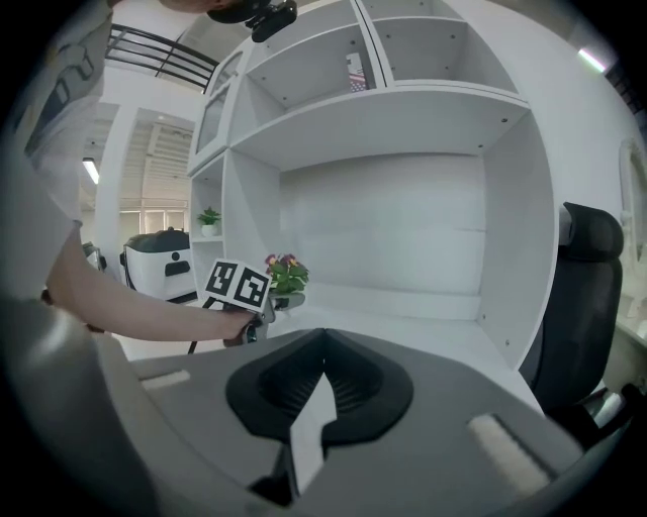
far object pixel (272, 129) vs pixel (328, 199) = pixel (328, 199)
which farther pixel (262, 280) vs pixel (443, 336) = pixel (443, 336)
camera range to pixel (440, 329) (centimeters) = 34.7
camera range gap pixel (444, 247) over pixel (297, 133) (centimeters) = 8.3
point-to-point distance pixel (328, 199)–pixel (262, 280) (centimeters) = 41.0
